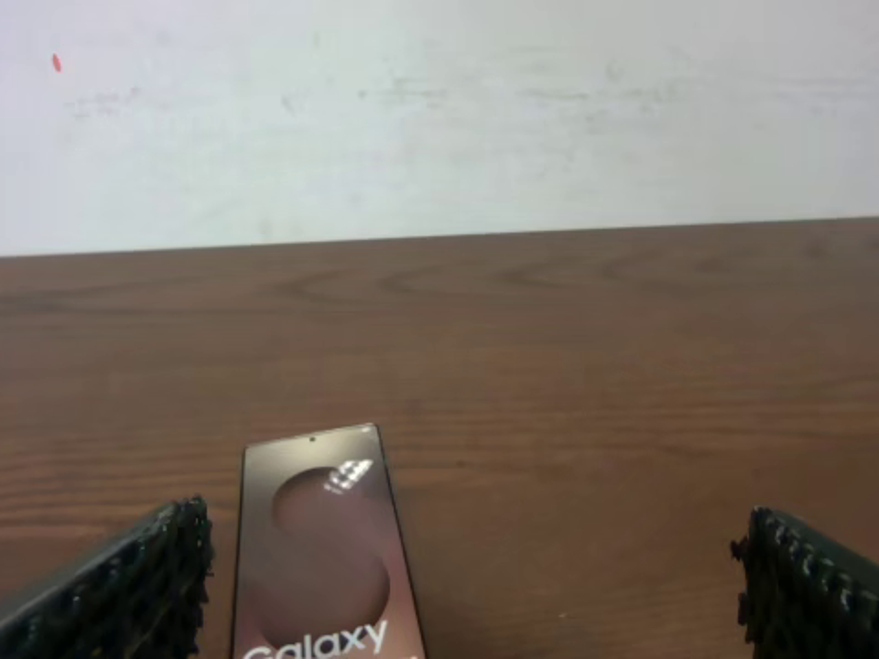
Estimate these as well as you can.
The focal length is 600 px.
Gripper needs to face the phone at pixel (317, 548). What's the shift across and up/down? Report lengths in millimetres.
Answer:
Lining the jaws up with the phone at pixel (317, 548) requires a translation of 82mm left and 146mm down.
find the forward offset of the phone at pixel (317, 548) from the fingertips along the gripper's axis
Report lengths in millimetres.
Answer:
Looking down the gripper's axis, the fingertips are behind the phone at pixel (317, 548) by 137mm.
